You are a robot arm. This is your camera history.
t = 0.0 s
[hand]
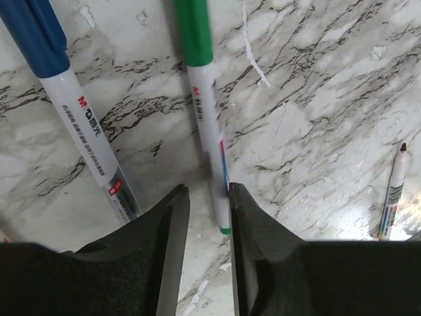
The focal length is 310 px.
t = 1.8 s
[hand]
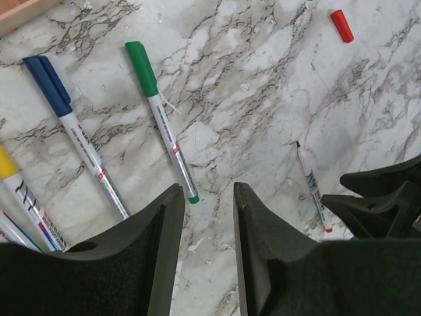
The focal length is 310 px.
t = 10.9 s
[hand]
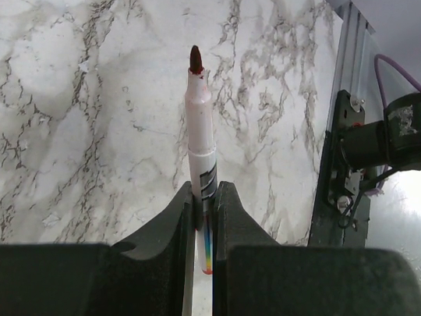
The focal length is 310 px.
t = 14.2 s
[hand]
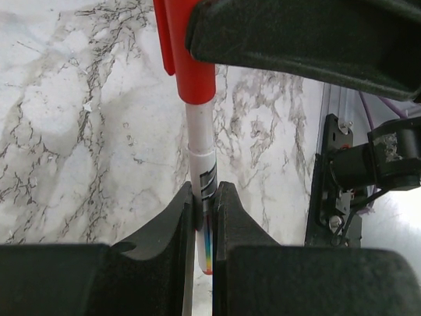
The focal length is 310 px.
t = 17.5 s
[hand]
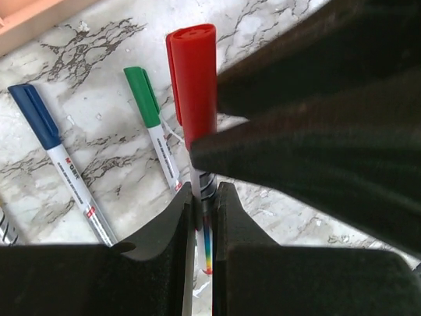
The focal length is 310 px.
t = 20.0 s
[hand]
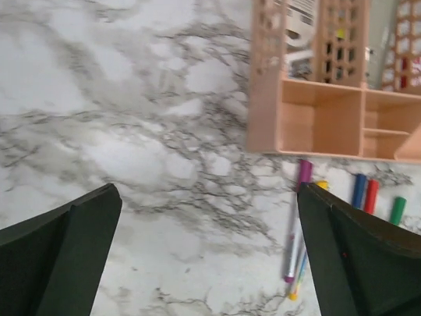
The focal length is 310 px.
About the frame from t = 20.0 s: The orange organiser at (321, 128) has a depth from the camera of 33.6 cm.
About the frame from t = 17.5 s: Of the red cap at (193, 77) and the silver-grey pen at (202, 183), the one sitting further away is the silver-grey pen.
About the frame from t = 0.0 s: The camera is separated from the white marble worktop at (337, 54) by 15.0 cm.
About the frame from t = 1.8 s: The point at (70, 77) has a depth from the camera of 21.3 cm.
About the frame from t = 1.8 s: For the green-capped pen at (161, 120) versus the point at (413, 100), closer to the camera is the green-capped pen at (161, 120).
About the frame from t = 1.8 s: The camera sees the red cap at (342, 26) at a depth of 34.0 cm.
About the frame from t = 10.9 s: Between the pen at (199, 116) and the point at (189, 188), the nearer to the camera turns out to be the pen at (199, 116).
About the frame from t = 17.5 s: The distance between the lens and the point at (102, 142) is 21.0 cm.
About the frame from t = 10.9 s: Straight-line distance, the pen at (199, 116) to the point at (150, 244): 3.9 cm.
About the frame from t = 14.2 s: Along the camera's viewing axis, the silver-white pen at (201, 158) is 10.3 cm out.
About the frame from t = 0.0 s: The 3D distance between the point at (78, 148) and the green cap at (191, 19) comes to 6.0 cm.
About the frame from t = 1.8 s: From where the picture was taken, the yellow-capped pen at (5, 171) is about 19.4 cm away.
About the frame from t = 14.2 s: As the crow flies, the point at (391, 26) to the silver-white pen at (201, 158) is 7.3 cm.
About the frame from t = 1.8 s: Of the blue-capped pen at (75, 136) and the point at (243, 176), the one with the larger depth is the point at (243, 176).
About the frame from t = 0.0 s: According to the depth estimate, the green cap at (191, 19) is 10.1 cm from the camera.
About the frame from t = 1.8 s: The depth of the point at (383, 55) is 40.5 cm.
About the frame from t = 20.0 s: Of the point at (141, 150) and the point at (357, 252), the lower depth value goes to the point at (357, 252).
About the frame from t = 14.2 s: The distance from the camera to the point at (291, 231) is 39.3 cm.
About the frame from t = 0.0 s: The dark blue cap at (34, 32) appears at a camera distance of 8.3 cm.
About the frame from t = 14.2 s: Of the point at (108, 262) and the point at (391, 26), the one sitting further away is the point at (391, 26).
